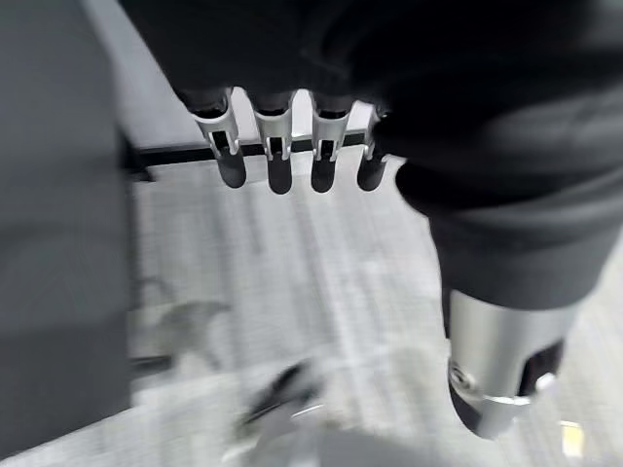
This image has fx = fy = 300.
[request] The point at (515, 356) or the point at (175, 389), farther from camera?
[reply] point at (175, 389)
[request] Find the depth of the point at (320, 53). Measure in centimeters. Digits only.
[reply] 6.5
[request] Which is farther away in this picture, the point at (470, 361) or the point at (259, 224)?
[reply] point at (259, 224)
[request] From the camera's point of view, which is nearer: the point at (41, 225) or the point at (301, 205)?
[reply] point at (41, 225)
